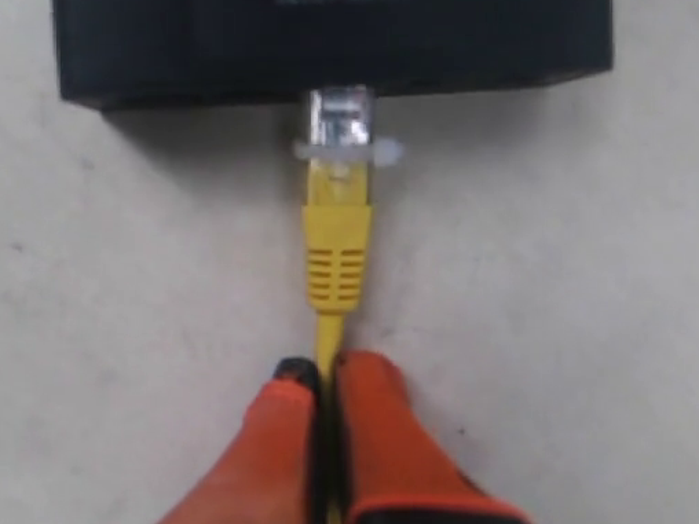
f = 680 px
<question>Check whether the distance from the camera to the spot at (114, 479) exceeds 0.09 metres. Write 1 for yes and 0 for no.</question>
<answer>1</answer>
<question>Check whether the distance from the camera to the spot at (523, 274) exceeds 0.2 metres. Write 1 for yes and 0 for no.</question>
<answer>0</answer>
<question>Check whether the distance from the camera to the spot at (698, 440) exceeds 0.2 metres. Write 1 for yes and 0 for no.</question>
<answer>0</answer>
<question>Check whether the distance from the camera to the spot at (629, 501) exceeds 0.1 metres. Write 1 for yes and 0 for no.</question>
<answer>1</answer>
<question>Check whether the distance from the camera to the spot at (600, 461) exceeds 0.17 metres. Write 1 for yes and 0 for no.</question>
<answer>0</answer>
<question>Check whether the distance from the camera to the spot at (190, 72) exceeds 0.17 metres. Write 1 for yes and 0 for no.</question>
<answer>0</answer>
